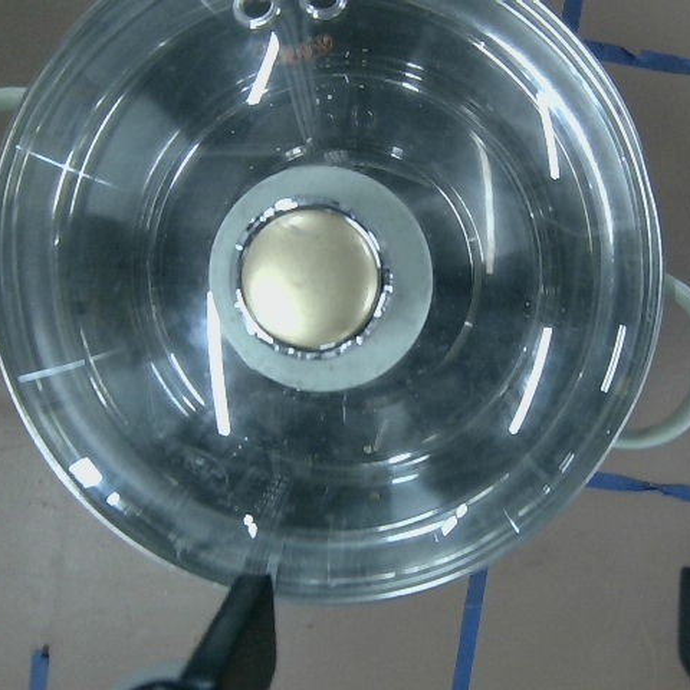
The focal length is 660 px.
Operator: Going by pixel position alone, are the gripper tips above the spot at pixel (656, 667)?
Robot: Yes.
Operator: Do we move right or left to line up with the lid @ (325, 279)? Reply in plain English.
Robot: Left, that's it.
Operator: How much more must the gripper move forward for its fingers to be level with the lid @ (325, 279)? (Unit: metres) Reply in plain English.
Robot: Around 0.026 m to go.
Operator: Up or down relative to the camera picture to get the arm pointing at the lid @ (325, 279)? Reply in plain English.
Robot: Up.
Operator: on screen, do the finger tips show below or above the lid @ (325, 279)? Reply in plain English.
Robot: The finger tips appear below the lid @ (325, 279) in the photo.
